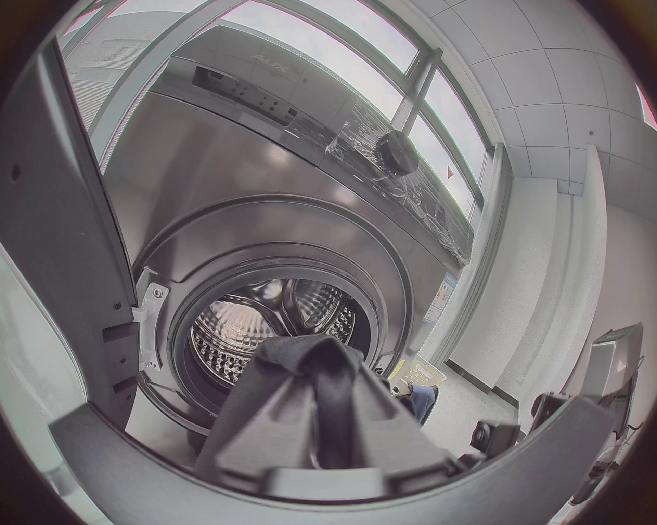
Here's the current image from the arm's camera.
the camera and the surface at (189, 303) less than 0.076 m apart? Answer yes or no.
No.
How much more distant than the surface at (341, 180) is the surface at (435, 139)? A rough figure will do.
About 0.95 m.
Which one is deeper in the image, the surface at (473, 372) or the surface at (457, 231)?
The surface at (473, 372).
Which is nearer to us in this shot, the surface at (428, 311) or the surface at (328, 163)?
The surface at (328, 163).
